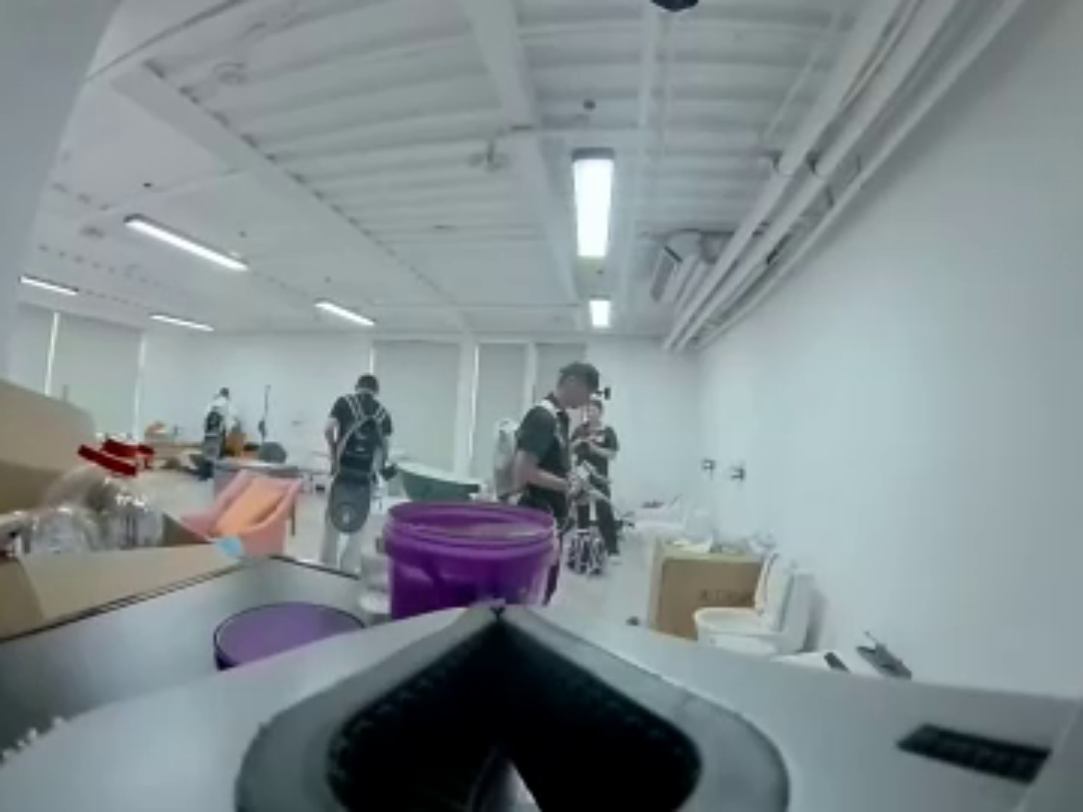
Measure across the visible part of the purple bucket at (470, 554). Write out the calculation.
Physical size: about 13.9 cm
Edges: (386, 560), (552, 560)
Apparent size = 552 - 386 = 166 px
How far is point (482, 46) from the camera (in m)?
1.377
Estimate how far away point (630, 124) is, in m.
2.027
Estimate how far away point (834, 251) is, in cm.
209.9
